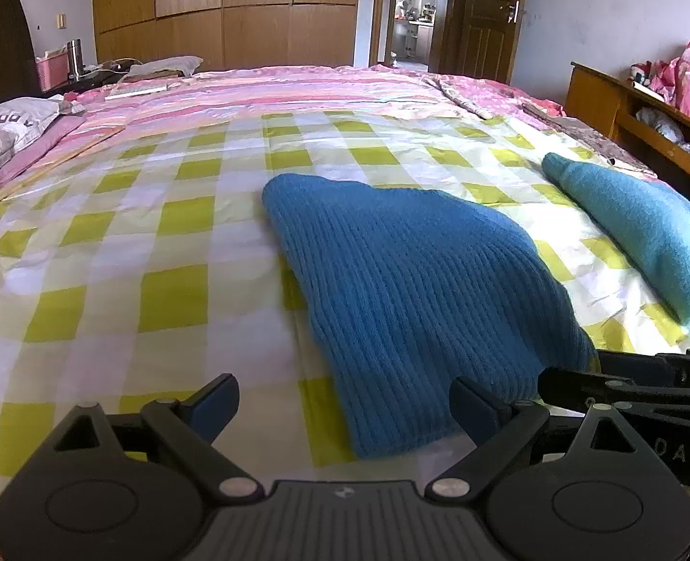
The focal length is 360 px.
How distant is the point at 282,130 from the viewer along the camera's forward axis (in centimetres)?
51.3

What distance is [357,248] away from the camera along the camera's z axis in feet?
0.717

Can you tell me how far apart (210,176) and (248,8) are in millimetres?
2044

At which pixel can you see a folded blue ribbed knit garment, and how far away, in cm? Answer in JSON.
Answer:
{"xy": [409, 293], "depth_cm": 19.2}

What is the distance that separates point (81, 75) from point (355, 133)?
1.446 meters

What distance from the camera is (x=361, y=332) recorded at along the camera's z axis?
7.10 inches

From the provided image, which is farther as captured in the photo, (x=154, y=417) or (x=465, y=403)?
(x=465, y=403)

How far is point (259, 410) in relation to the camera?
19.1 centimetres

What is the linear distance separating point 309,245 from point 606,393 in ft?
0.616

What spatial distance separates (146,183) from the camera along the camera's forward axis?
375 millimetres

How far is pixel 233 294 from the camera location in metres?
0.253

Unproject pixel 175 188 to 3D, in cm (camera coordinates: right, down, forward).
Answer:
(-18.9, -10.4, 36.5)

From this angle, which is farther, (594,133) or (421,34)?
(421,34)

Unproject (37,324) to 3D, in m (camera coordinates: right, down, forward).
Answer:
(-0.247, 0.032, 0.211)

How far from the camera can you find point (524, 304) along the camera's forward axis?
196 mm

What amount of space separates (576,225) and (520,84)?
2384mm

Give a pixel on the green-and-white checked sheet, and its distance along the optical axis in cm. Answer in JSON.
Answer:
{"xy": [146, 250], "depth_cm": 28.1}

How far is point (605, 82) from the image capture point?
1.113m

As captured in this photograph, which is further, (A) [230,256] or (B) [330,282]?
(A) [230,256]

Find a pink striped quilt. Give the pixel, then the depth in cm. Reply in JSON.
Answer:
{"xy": [293, 94], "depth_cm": 75.0}
